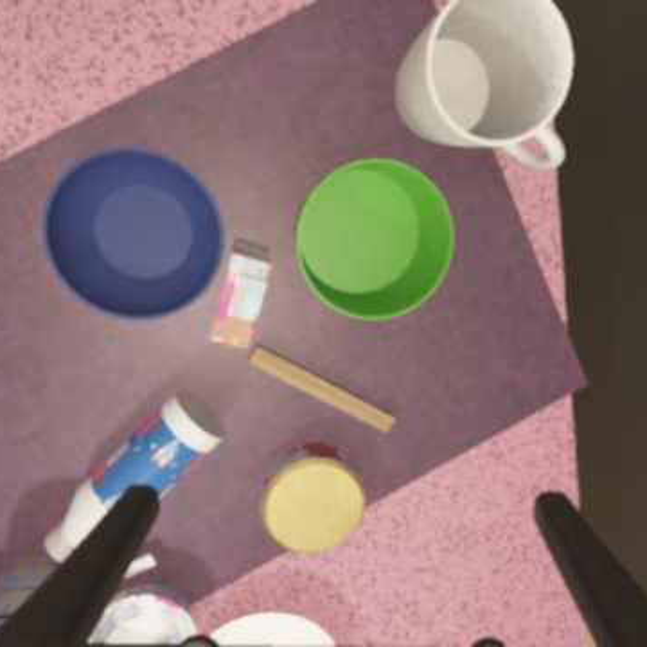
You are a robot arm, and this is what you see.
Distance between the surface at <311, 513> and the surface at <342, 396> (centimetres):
10 cm
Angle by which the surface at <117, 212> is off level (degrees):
0°
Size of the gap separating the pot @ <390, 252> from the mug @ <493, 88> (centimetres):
3 cm
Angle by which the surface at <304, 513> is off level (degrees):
0°
